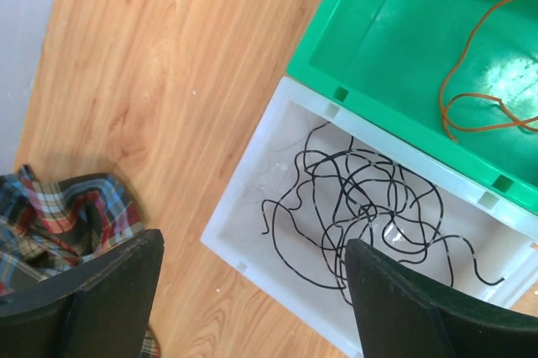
The plaid cloth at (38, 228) or the white bin at (525, 253) — which is the hand nearer to?

The white bin

